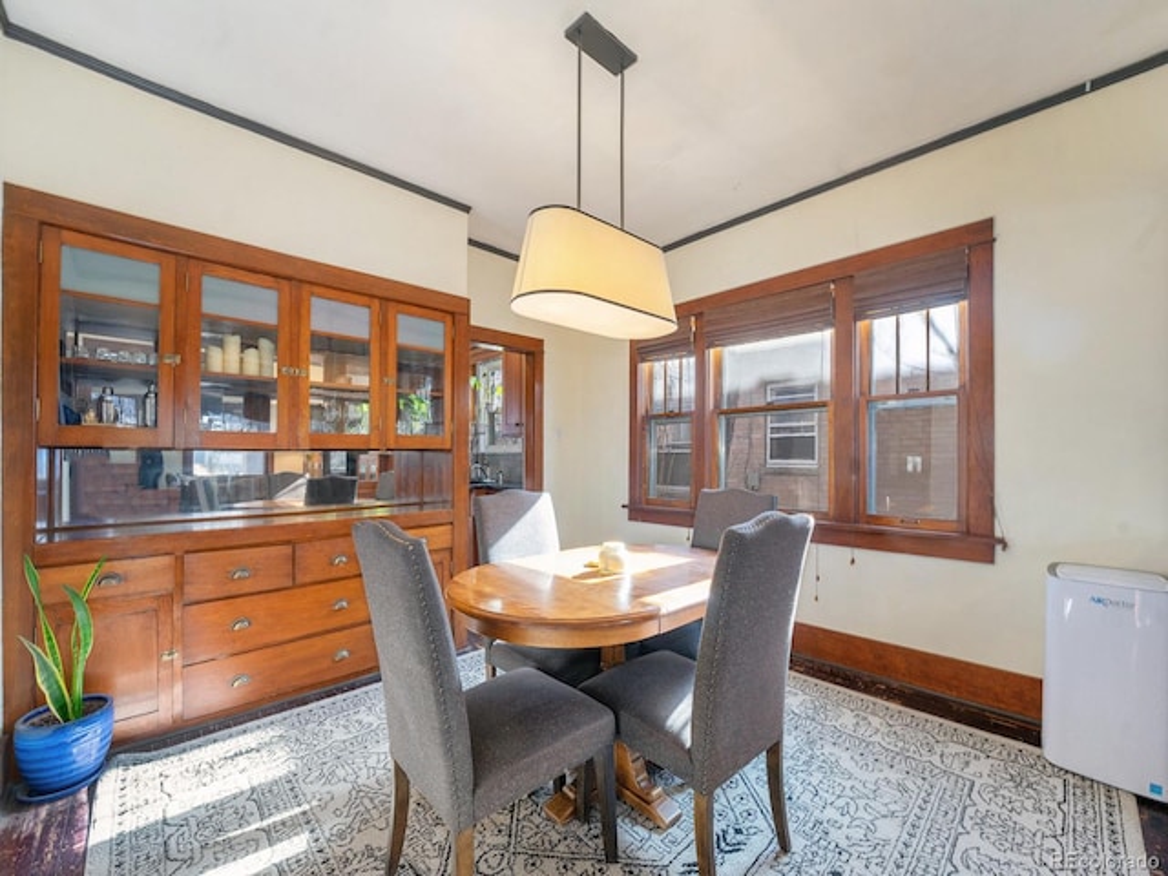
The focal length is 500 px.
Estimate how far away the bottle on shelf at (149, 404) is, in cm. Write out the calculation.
Edge pixels: (150, 382), (148, 427)
True size ≈ 20.3 cm
Size in the image = √((150 - 148)² + (427 - 382)²) = 45 px
Depth = focal length × true size / size in the image = 500 × 20.3 / 45 = 225.6 cm
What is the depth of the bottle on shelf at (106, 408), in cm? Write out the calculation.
Edge pixels: (105, 387), (108, 425)
True size ≈ 16.3 cm
Size in the image = √((108 - 105)² + (425 - 387)²) = 38 px
Depth = focal length × true size / size in the image = 500 × 16.3 / 38 = 214.5 cm
